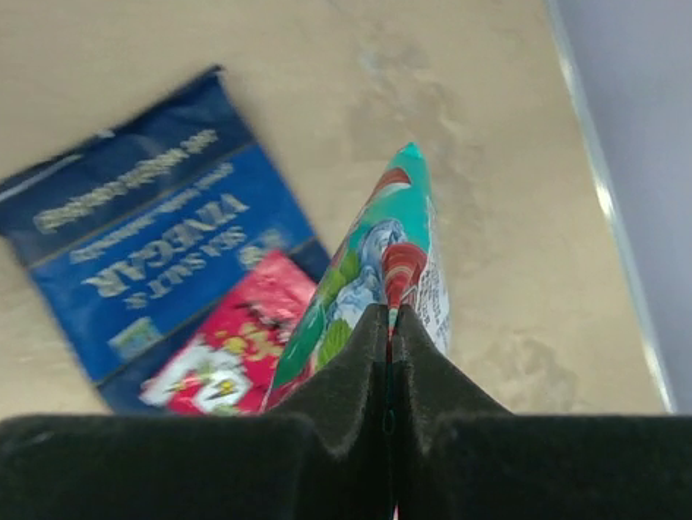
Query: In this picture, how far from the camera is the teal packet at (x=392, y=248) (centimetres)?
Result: 16.6 centimetres
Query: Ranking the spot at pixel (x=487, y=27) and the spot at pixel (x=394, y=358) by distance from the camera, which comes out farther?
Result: the spot at pixel (x=487, y=27)
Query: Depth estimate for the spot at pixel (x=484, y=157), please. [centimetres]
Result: 39.5 centimetres
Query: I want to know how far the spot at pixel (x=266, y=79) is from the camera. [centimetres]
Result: 35.3 centimetres
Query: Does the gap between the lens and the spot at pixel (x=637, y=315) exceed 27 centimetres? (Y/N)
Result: Y
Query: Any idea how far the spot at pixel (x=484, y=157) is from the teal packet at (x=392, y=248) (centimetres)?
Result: 25.4 centimetres
